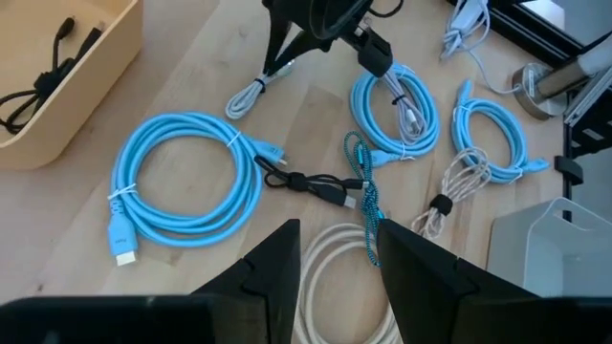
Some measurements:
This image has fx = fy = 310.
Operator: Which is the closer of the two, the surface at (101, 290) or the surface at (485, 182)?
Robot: surface at (101, 290)
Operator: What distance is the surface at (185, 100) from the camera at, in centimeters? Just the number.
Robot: 32.5
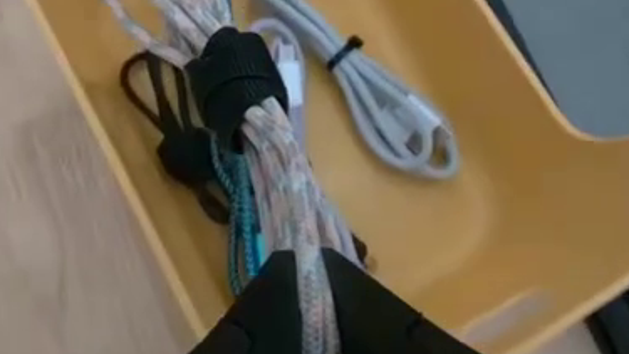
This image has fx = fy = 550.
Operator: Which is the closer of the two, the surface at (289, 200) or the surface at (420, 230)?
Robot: surface at (289, 200)
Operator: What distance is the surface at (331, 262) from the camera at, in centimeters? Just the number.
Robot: 9.7
